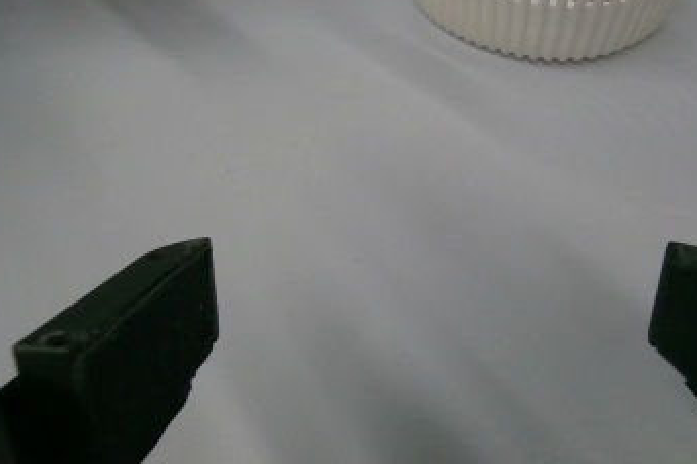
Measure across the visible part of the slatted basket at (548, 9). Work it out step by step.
Actual size ≈ 11.9 cm
Opposite edges: (428, 17), (665, 17)
Apparent size = 665 - 428 = 237 px
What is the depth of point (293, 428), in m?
0.135
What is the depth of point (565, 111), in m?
0.204
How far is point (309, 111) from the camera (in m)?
0.222
